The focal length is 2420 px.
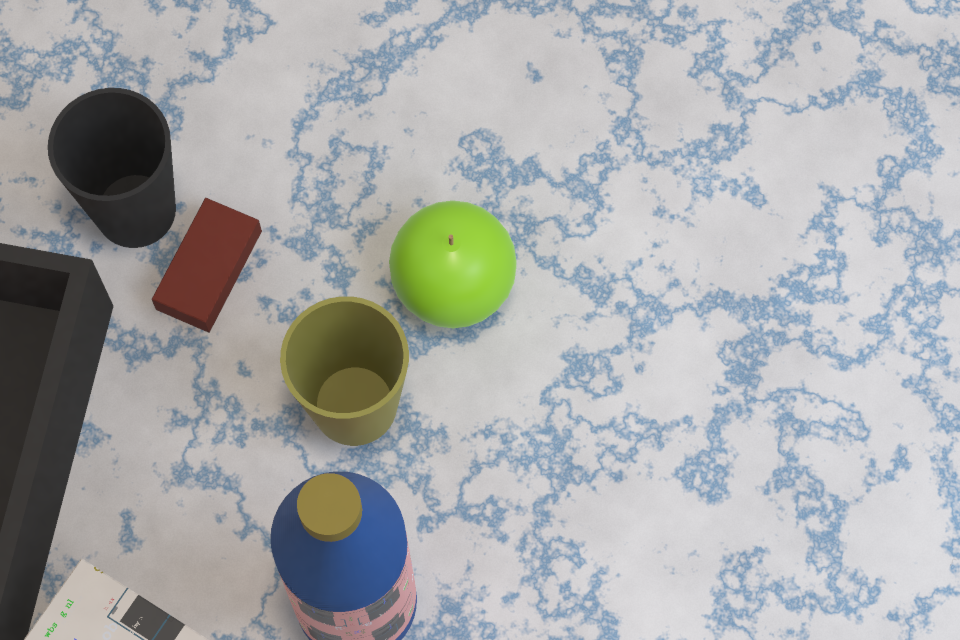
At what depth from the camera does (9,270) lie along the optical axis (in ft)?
4.366

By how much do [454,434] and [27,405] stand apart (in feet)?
0.794

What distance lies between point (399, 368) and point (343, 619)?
15.7 centimetres

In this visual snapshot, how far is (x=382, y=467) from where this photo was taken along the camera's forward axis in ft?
4.438

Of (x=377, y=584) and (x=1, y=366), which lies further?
(x=1, y=366)

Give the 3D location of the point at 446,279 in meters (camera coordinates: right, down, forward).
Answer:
(-0.018, -0.022, 1.324)

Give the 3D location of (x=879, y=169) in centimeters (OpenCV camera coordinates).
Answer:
(23.3, -8.8, 140.8)

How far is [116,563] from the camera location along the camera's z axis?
4.386 ft

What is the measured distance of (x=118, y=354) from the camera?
137.7cm

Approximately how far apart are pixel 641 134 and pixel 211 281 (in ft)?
0.873

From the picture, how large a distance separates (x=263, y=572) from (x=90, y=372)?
0.151 metres

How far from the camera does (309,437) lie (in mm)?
1359

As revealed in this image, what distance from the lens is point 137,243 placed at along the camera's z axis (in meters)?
1.390

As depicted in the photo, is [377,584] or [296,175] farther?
[296,175]

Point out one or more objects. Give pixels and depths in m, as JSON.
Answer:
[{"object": "bottle", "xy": [345, 559], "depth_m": 1.161}, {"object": "cup", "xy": [116, 162], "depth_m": 1.392}]

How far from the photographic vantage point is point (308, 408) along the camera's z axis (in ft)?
4.183

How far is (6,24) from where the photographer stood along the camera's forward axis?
1.448 m

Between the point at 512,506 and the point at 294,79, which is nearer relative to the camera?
the point at 512,506
